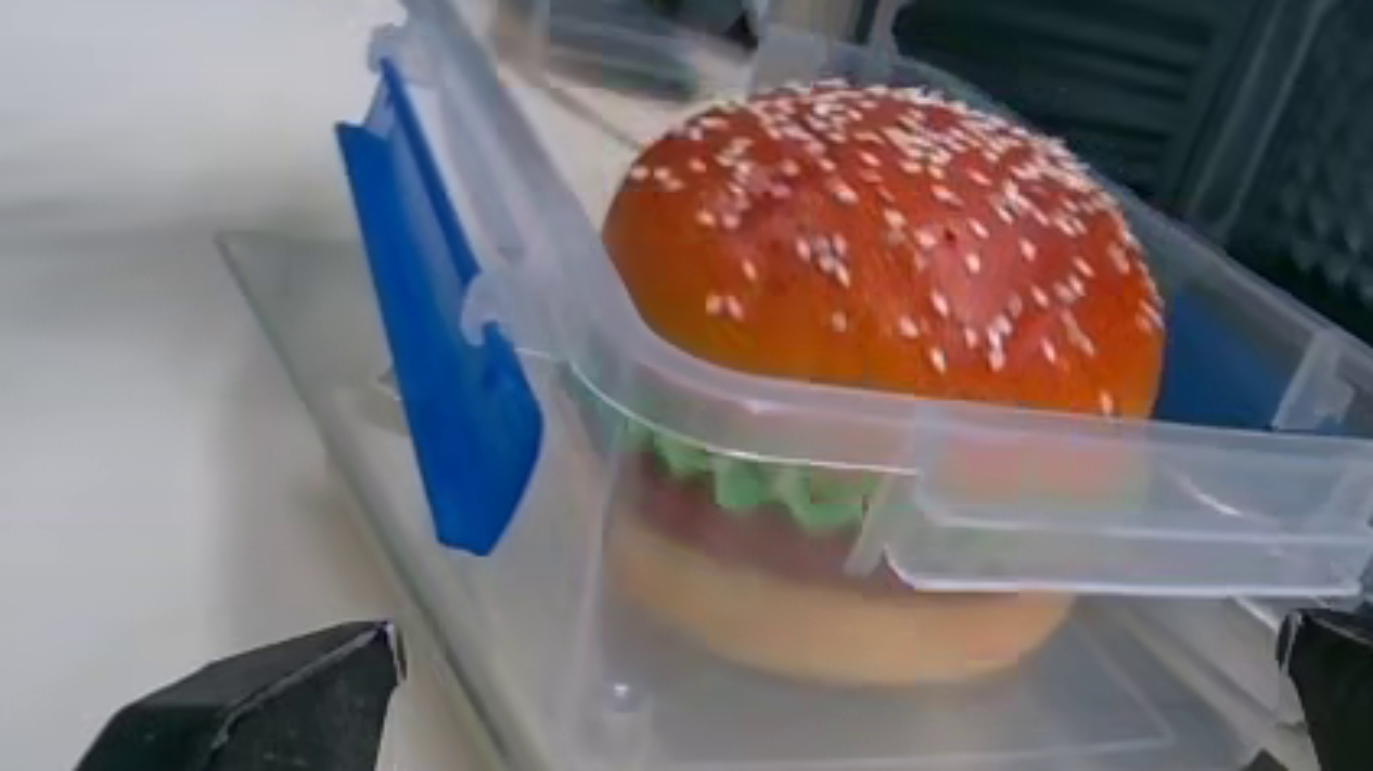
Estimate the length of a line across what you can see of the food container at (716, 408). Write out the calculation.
Physical size: about 20.4 cm
Opposite edges: (349, 170), (1246, 753)
Size in the image = sqrt((1246 - 349)^2 + (753 - 170)^2) = 1070 px
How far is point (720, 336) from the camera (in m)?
0.179
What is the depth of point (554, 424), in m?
0.173
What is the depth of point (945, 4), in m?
0.371
